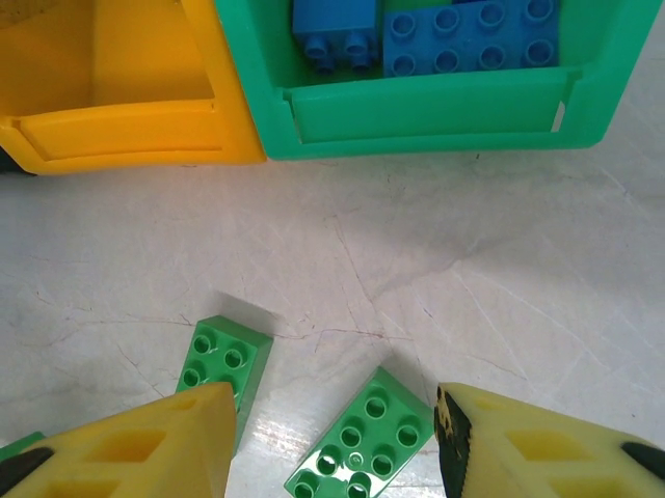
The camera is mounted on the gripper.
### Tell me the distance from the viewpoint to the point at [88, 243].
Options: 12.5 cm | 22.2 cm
22.2 cm

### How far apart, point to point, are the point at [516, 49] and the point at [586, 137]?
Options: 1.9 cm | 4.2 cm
4.2 cm

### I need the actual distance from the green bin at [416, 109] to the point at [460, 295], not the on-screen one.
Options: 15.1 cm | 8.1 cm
8.1 cm

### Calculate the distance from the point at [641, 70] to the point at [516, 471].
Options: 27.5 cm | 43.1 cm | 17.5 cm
17.5 cm

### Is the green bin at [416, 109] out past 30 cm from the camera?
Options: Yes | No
No

